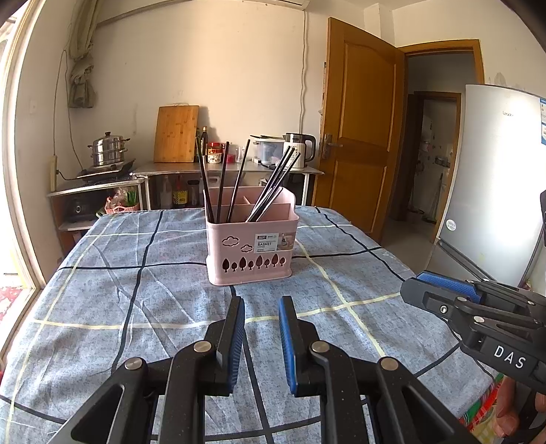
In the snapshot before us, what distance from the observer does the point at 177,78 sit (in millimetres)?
1367

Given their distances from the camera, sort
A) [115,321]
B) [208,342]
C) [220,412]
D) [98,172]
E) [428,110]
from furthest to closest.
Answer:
[428,110] → [98,172] → [115,321] → [220,412] → [208,342]

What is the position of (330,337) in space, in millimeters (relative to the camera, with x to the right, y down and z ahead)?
(79, 153, 272)

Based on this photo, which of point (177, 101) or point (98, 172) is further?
point (177, 101)

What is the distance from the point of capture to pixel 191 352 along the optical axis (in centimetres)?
6.9

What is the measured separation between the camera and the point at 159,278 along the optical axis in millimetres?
349

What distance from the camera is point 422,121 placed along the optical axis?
2618 mm

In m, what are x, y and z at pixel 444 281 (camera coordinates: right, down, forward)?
(0.134, 0.042, 0.135)

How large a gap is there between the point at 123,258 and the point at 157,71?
1.635 meters

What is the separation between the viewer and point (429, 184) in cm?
312.7

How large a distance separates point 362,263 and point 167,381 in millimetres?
462

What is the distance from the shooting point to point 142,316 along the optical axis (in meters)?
0.263

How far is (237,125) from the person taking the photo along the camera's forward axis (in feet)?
5.377

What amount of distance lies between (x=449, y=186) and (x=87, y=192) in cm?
359.3

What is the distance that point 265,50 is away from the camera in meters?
1.451

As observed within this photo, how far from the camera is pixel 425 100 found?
8.120ft

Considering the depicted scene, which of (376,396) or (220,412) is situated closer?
(376,396)

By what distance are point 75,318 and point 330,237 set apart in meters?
0.566

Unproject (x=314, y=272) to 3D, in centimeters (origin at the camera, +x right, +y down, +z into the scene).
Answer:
(7.8, 9.4, 41.4)

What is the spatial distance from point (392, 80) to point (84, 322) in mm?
2210

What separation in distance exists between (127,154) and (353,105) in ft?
5.682

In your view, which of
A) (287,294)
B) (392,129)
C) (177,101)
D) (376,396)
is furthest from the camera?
(392,129)
